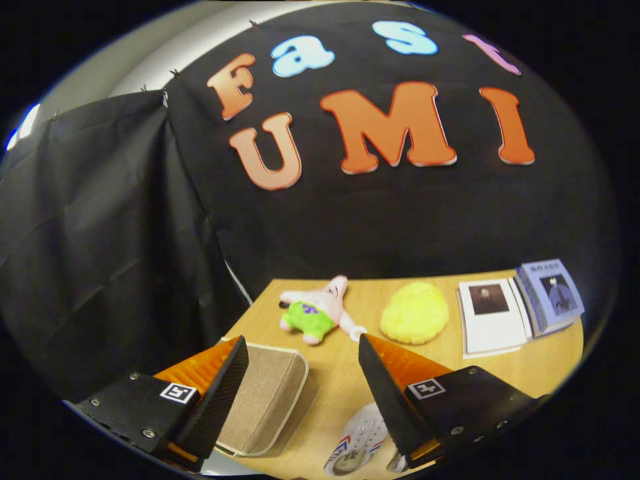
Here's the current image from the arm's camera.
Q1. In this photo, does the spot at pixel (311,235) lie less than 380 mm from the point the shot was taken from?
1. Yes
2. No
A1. 2. No

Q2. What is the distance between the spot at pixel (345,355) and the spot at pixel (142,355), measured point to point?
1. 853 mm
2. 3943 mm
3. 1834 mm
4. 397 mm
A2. 1. 853 mm

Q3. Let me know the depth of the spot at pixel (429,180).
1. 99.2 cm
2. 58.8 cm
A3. 2. 58.8 cm

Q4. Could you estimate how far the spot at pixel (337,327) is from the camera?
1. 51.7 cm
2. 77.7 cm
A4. 1. 51.7 cm

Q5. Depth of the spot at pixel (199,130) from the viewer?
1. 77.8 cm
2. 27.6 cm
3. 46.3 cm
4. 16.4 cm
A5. 1. 77.8 cm

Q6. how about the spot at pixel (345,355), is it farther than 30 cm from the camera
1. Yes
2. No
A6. 1. Yes

